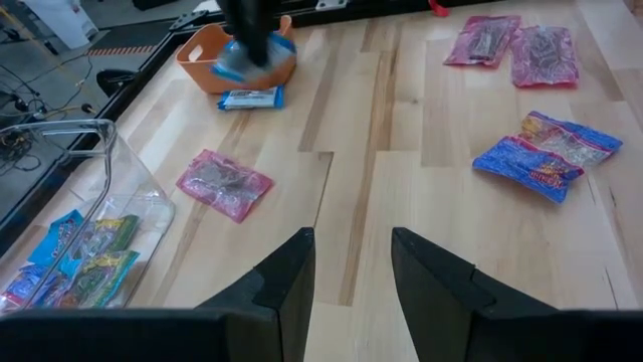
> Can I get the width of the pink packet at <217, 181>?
2 inches
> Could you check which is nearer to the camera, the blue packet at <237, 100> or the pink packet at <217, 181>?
the pink packet
